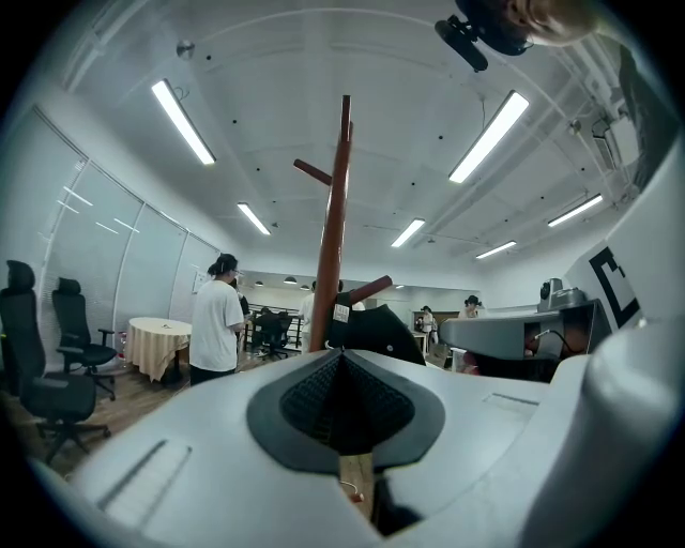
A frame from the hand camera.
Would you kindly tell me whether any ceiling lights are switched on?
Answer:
Yes, they are on.
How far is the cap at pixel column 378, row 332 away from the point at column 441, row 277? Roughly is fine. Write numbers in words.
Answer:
Five hundred thirty centimetres
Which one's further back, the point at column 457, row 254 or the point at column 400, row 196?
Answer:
The point at column 457, row 254
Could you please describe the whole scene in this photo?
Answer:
This is a wide fisheye view of a bright indoor room with long ceiling lights, glass panels along the left, and several people in the background. A reddish-brown post with short pegs rises in the middle, behind the pale gripper body in the foreground. There are black office chairs and a round table with a beige cloth on the left, and a grey surface with equipment on the right.
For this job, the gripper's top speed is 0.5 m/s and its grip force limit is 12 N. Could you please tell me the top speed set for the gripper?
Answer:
The gripper's top speed is set to 0.5 m/s.
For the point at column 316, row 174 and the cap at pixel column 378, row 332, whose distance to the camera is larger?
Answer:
The point at column 316, row 174
